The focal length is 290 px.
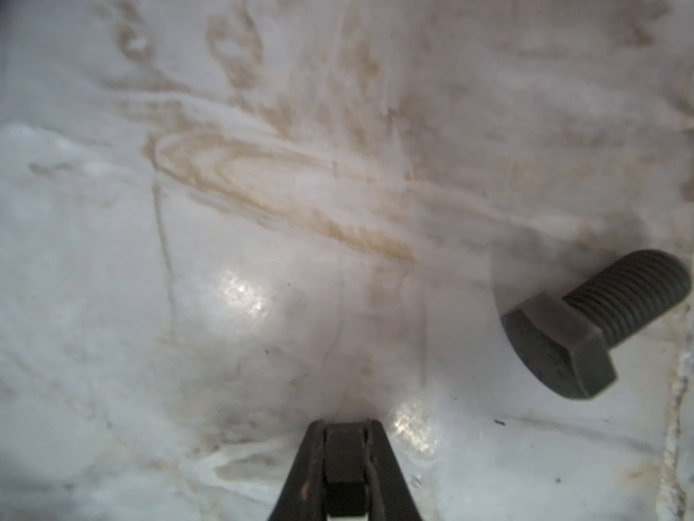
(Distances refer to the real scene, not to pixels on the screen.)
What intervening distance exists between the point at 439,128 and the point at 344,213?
1.29 inches

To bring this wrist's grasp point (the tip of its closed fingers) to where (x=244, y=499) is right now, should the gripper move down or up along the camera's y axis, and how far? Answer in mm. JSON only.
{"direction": "down", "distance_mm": 26}

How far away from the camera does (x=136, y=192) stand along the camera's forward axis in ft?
0.271

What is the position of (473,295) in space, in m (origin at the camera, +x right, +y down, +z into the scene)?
(0.038, 0.010, 0.088)

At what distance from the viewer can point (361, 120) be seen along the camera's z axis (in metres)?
0.079

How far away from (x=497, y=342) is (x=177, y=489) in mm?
120

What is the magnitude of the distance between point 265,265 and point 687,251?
124 mm

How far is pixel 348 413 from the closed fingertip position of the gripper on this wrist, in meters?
0.008

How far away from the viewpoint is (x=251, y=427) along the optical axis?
0.319ft

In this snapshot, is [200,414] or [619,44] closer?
[619,44]

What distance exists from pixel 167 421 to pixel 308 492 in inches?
2.39

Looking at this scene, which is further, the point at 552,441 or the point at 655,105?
the point at 552,441

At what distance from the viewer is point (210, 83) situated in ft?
0.253

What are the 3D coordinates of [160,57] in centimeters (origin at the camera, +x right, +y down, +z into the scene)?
(-4.7, -4.8, 7.6)

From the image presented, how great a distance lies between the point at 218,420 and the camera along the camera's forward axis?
9.7 cm

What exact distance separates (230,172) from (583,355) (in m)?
0.097

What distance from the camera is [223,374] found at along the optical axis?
9.3 cm

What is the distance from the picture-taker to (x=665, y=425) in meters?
0.097

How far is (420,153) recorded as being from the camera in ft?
0.263

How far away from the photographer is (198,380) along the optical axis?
94 millimetres

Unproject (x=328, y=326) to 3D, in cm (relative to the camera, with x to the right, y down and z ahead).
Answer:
(-0.6, 1.9, 9.0)

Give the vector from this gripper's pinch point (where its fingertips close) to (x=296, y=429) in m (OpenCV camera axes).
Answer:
(-0.017, -0.001, 0.005)

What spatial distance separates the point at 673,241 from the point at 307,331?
0.362 feet

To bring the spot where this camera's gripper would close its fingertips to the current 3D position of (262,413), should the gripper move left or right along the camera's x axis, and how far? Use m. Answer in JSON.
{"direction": "left", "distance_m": 0.028}
